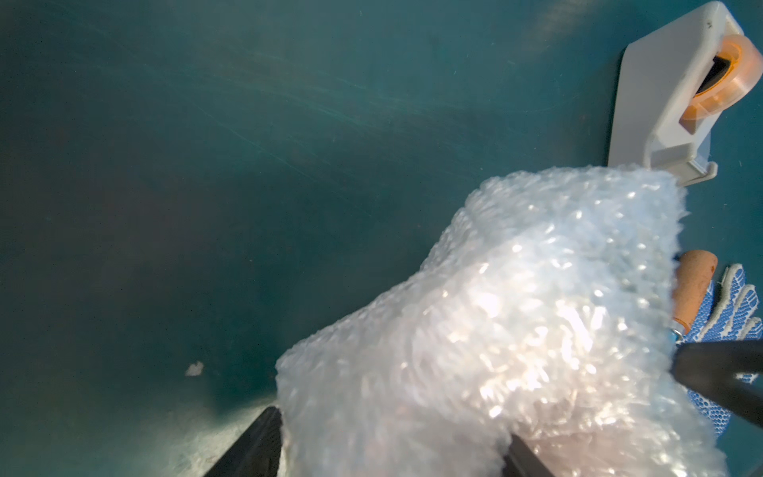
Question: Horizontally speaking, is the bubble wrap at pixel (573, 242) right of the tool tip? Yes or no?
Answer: Yes.

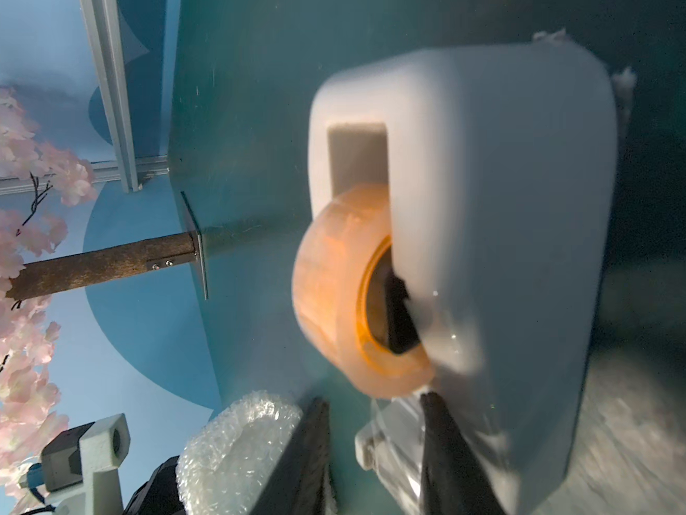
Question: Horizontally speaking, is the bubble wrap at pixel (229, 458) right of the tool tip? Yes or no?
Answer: No.

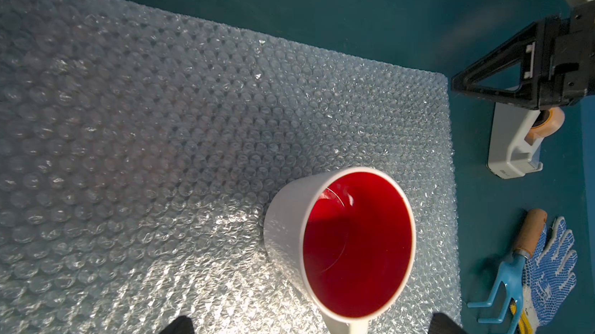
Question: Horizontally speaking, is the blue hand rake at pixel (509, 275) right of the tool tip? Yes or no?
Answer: Yes.

